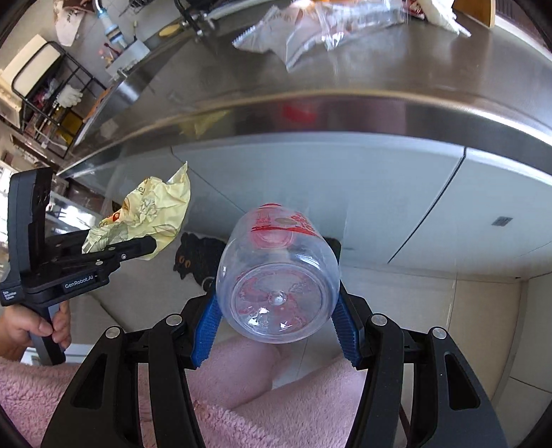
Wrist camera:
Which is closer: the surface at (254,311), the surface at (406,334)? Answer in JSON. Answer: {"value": "surface at (406,334)"}
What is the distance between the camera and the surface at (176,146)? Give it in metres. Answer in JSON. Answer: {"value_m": 0.227}
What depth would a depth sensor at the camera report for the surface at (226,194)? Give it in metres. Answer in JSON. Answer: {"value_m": 0.413}
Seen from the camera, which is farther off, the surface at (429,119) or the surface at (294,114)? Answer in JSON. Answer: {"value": "surface at (294,114)"}
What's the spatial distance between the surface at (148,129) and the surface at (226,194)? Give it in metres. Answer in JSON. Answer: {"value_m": 0.225}
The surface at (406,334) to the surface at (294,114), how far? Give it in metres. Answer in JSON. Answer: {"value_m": 0.152}
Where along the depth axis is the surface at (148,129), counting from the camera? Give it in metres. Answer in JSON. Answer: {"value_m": 0.200}
